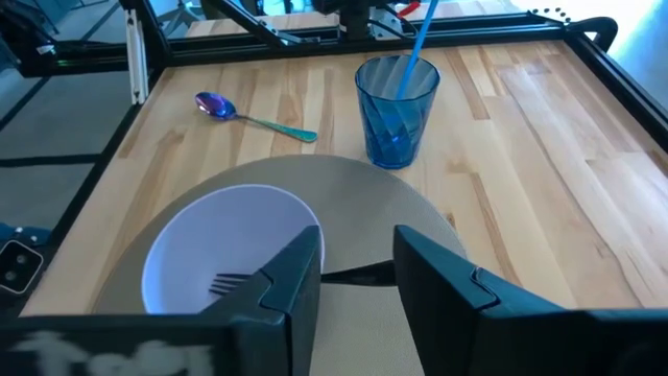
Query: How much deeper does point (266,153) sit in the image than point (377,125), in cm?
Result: 9.0 centimeters
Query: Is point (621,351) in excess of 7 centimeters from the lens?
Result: no
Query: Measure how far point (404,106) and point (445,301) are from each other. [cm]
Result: 29.2 centimeters
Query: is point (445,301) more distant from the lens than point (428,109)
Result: no
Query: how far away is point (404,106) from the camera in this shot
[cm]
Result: 33.9 centimeters
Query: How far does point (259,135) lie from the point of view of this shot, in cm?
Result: 48.7 centimeters
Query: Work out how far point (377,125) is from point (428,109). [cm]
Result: 5.6 centimeters
